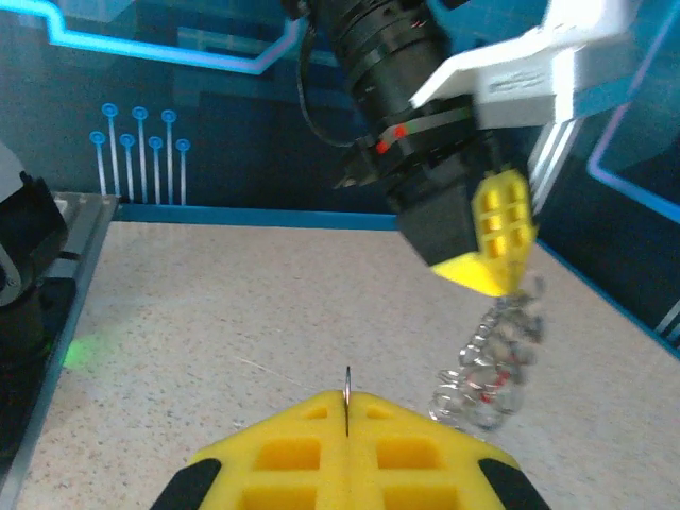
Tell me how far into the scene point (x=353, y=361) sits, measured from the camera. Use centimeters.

42.4 cm

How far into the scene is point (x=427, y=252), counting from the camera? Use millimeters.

220 mm

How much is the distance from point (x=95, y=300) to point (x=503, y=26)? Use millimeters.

682 mm

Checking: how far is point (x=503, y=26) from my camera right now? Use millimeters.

640 mm

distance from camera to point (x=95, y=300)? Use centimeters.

42.5 cm

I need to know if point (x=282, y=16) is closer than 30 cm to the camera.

no

